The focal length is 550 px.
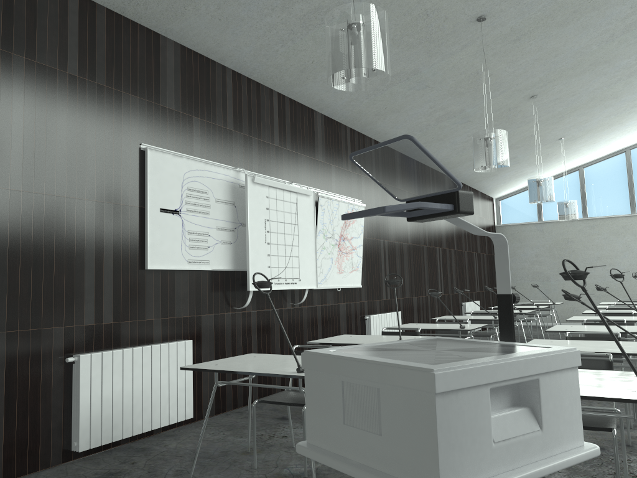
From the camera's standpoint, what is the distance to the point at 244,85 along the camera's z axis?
5602mm

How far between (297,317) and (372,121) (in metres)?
3.06

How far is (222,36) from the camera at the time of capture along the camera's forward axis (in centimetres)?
495

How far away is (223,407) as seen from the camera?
16.2 feet

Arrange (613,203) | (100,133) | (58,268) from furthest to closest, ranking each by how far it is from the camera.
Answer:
(613,203)
(100,133)
(58,268)

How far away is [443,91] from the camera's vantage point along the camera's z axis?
7.28 metres

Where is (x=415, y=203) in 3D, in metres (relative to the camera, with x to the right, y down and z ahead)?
(0.25, -0.09, 1.41)

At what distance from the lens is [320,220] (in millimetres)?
6344

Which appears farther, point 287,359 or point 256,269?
point 256,269

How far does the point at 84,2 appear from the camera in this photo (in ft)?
13.3

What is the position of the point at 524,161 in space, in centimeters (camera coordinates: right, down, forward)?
(436, -164, 1167)

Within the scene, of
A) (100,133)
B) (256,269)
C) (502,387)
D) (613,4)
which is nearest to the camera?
(502,387)

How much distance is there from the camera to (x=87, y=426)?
145 inches

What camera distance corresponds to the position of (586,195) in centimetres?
1334

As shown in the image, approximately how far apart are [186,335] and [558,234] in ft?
36.8

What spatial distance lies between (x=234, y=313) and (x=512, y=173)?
9.11 meters

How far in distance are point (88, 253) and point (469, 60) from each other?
16.3 feet

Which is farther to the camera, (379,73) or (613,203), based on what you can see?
(613,203)

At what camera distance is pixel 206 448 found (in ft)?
12.8

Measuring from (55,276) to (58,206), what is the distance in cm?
46

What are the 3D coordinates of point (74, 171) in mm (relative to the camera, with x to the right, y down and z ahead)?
(-1690, -468, 3828)

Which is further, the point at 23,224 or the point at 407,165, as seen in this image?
the point at 23,224

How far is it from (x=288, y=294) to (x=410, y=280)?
3.52 meters
